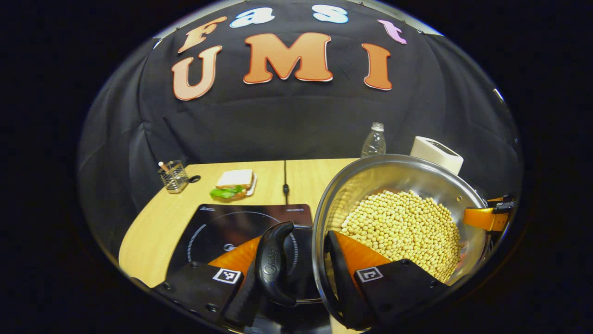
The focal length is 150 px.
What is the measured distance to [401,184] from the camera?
0.21 meters

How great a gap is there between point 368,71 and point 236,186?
27.75 inches

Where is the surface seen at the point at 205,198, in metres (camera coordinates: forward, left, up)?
(0.402, 0.290, -0.107)

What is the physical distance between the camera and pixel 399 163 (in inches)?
7.62

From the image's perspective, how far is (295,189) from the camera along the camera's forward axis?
44.8 cm

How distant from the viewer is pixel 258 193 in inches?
17.00

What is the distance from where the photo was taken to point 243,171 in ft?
1.57

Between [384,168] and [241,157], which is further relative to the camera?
[241,157]

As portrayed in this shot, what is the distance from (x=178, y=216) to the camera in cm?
31.4

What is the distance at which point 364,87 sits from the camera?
0.48m

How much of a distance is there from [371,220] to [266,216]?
201 millimetres

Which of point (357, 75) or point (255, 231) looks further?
point (357, 75)

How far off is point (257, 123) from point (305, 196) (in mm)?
409

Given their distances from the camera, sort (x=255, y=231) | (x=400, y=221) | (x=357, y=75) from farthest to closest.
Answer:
1. (x=357, y=75)
2. (x=255, y=231)
3. (x=400, y=221)

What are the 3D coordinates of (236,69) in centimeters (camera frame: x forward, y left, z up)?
(44.2, 24.7, 46.9)

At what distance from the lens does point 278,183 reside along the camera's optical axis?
48.2 centimetres

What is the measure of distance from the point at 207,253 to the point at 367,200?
29.5 cm
